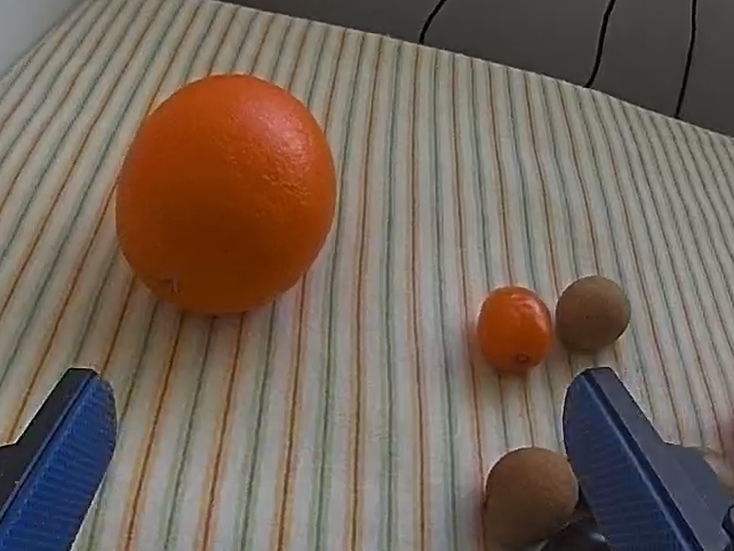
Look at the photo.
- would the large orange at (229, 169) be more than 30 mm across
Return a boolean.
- true
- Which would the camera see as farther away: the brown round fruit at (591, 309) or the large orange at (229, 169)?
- the brown round fruit
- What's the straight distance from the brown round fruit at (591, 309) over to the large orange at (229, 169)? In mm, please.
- 127 mm
